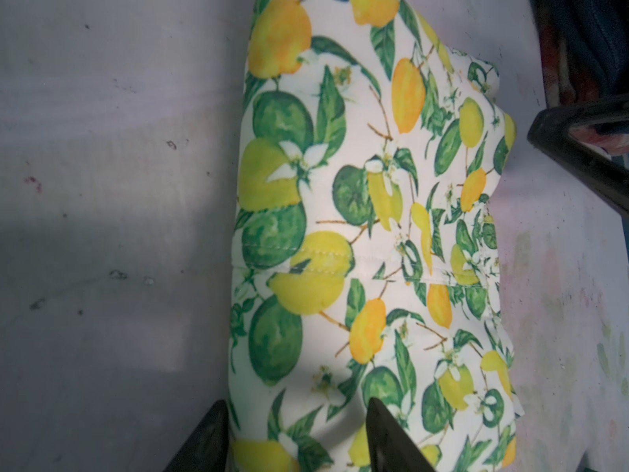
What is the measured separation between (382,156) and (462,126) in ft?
0.230

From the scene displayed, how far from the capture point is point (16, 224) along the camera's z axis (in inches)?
2.77

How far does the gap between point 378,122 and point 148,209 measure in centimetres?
8.7

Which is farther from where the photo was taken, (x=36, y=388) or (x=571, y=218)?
(x=571, y=218)

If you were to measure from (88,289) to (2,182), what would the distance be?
36 millimetres

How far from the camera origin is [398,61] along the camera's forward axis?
10.8cm

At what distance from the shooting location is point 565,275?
307mm

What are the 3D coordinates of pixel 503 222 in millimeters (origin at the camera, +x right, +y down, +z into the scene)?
(160, -9, 240)

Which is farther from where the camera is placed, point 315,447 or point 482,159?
point 482,159

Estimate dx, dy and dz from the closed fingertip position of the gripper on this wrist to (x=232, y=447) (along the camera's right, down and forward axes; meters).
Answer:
(-0.019, 0.006, -0.010)

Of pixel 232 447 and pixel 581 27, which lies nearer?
pixel 232 447

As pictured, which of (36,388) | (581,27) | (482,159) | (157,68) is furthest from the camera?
(581,27)

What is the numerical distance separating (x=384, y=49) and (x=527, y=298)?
9.78 inches

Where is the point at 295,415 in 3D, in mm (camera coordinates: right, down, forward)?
(-6, 52, 78)

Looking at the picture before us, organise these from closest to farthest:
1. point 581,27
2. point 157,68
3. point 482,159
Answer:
point 157,68, point 482,159, point 581,27

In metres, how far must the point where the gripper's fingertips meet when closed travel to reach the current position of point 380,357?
0.036

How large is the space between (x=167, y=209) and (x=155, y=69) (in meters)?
0.049

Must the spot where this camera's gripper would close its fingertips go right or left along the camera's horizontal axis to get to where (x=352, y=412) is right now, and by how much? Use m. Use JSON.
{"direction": "right", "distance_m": 0.020}

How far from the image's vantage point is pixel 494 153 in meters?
0.170

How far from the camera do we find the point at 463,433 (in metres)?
0.123

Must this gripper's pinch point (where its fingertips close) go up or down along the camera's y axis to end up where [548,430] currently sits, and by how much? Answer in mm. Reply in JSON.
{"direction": "down", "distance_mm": 106}

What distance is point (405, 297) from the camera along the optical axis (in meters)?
0.110

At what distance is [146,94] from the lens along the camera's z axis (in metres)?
0.095

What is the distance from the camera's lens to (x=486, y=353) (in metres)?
0.149

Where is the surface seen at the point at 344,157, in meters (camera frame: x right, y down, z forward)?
(0.009, -0.024, 0.090)

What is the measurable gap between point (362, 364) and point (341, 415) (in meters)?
0.017

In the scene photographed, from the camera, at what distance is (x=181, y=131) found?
0.099m
